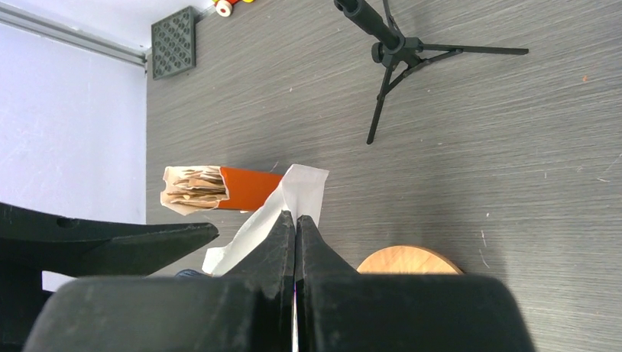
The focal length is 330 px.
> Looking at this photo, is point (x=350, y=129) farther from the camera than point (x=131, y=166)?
no
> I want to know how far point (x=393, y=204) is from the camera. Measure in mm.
406
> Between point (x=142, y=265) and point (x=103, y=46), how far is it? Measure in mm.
809
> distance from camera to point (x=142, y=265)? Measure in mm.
199
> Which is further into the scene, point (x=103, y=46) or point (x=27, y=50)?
point (x=103, y=46)
